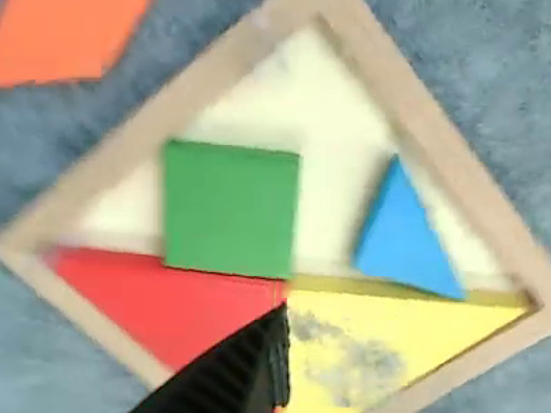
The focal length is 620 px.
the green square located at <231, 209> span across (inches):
1.4
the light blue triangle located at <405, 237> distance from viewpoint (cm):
16.7
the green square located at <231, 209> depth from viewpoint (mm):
165
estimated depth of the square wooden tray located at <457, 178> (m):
0.162
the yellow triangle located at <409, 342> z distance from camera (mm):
183
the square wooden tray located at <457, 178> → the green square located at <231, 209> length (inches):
2.4
